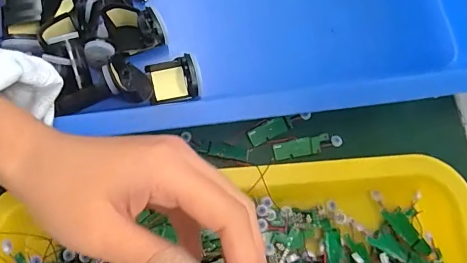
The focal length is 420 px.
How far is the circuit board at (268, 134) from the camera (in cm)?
32.2
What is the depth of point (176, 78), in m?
0.316
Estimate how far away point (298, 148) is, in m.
0.316
